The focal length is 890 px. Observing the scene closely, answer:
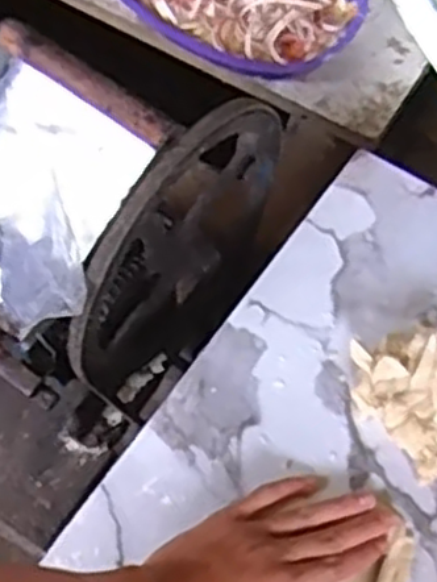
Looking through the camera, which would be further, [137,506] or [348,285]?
[348,285]

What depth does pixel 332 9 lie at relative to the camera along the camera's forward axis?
1023 millimetres

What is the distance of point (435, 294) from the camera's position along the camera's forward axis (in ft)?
2.29

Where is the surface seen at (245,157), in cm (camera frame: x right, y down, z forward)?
(2.2, -10.8, 72.4)

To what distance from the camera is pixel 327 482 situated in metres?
0.63

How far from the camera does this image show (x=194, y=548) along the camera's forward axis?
1.928 feet

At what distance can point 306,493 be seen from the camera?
619 mm

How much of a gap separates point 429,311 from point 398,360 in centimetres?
7.3

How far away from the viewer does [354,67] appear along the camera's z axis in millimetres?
1064

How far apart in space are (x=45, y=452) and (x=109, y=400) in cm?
8.0

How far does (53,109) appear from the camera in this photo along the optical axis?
0.78m

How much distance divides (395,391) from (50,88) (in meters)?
0.40

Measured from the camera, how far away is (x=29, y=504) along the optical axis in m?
0.85

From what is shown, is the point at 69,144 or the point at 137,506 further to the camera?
the point at 69,144

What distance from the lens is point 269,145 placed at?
2.402ft

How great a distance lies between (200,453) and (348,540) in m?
0.12

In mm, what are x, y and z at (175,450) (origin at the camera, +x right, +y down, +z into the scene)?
(-31, 116, 644)

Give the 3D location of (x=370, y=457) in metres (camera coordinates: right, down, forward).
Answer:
(0.110, 0.120, 0.640)

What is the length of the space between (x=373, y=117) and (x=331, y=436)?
0.50 meters

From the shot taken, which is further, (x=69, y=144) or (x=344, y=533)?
(x=69, y=144)

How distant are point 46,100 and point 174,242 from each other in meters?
0.18
